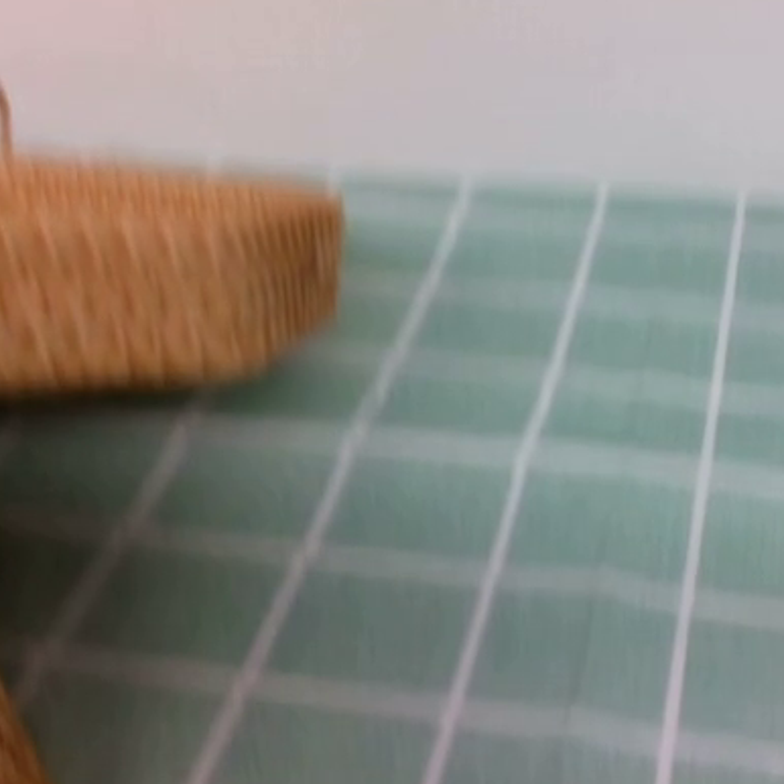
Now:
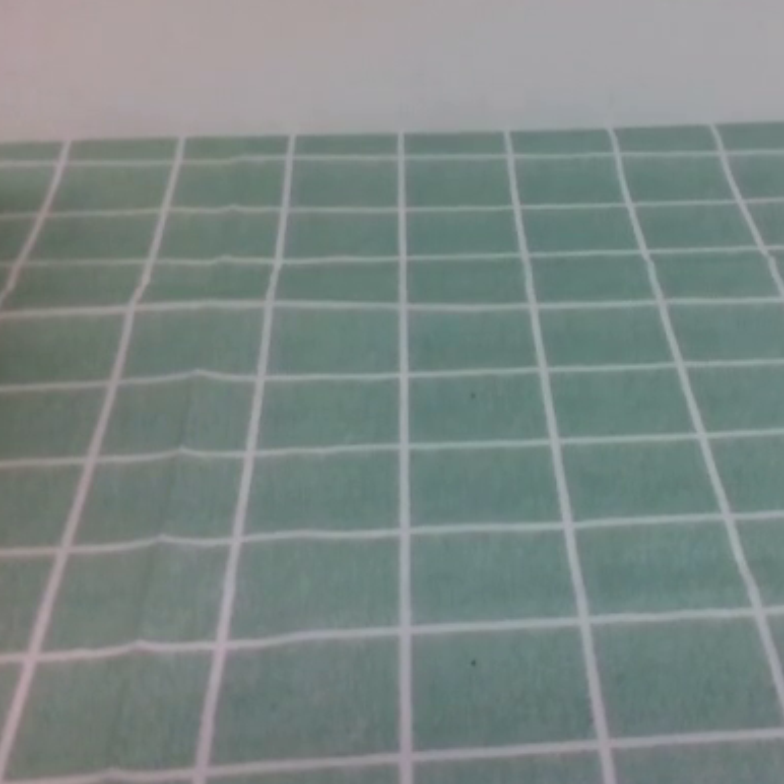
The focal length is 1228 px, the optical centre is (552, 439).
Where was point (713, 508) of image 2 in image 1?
out of view
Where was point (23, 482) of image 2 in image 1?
[359, 724]
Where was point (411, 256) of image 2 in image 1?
out of view
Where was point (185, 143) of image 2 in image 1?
[608, 192]
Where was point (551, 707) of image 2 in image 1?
out of view
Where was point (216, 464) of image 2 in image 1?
[621, 741]
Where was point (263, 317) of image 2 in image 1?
[694, 486]
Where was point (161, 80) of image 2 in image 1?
[591, 121]
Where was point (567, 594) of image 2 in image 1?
out of view
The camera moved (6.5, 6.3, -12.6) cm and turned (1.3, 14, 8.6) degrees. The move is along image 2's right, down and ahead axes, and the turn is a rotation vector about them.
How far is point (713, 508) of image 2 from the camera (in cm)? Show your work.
In image 1: out of view, so can't triangulate
Depth by eye ≈ 37.3 cm
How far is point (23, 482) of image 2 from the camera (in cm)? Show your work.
In image 1: (359, 724)
Lens distortion: small
With the camera's turn undone = (359, 724) rotated by (-1.3, -14, -8.6) degrees = (84, 825)
Disparity in y = 825 − 482 = 343 px
Pixels from centre = 825 − 439 = 386 px
Depth = (focal length × move down − pixels from centre × move ahead) ÷ disparity = (1228 × 6.3 − 386 × (-12.6)) ÷ 343 = (7736.4 − (-4863.6)) ÷ 343 = 12600 ÷ 343 = 36.7 cm
